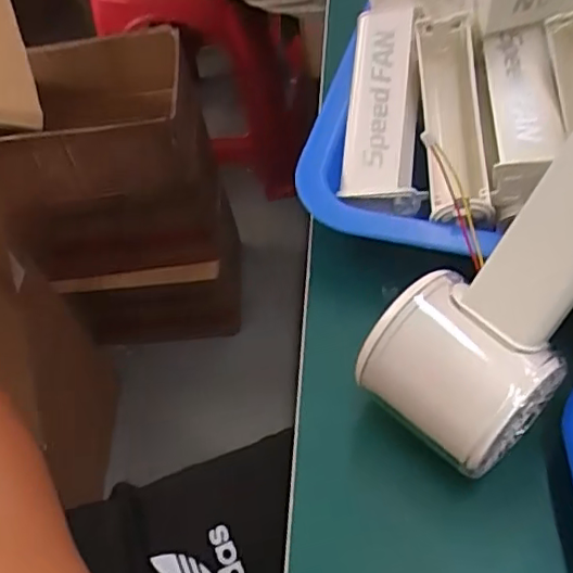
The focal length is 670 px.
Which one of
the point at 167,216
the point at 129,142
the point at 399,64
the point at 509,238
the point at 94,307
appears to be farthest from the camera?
the point at 94,307

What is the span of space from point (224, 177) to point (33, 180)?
45.0 centimetres

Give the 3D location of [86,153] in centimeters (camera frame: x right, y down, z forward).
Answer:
(-24.6, -16.3, 83.1)

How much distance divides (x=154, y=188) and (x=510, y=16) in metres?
0.635

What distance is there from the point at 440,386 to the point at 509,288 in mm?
44

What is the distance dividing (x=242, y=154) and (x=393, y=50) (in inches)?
35.65

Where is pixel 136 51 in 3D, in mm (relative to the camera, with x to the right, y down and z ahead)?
(-197, -308, 885)

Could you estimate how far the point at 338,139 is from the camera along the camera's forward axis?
32.7cm

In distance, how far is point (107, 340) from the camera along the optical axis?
112.9cm

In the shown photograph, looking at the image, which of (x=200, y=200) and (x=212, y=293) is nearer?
(x=200, y=200)

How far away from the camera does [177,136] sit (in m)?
0.816

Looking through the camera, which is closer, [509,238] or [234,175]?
[509,238]

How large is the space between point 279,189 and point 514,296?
109.7 centimetres

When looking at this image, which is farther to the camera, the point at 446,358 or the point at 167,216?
the point at 167,216

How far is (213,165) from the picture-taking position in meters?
1.219

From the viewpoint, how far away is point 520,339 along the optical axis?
23.1 cm

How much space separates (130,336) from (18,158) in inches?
14.99

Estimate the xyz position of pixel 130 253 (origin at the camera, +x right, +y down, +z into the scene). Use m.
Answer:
(-0.228, -0.048, 0.990)

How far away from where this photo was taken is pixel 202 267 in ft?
3.286

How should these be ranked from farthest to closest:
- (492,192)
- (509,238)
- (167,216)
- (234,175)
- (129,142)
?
(234,175), (167,216), (129,142), (492,192), (509,238)

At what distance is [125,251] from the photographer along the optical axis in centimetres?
98.3

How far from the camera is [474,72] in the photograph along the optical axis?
316 millimetres

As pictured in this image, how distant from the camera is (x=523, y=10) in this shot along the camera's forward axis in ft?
1.000
